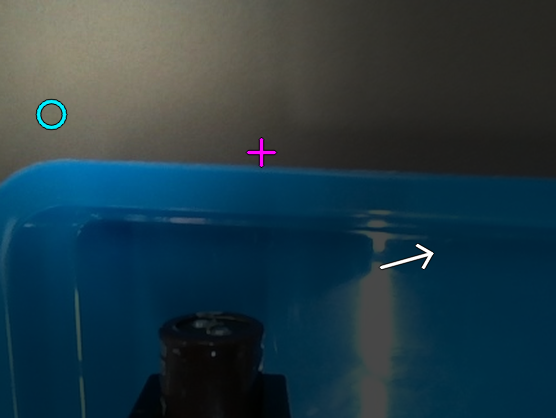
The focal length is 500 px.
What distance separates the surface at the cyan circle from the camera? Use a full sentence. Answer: The z-distance from the camera to the surface at the cyan circle is 7.0 inches.
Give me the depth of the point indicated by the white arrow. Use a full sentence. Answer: The point indicated by the white arrow lies at roughly 7.2 inches from the camera.
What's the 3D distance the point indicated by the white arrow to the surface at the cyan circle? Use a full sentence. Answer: The segment joining the point indicated by the white arrow and the surface at the cyan circle has a length of 5.8 inches.
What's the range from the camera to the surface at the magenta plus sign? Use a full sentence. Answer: Measured from the camera, the surface at the magenta plus sign is 7.1 inches away.
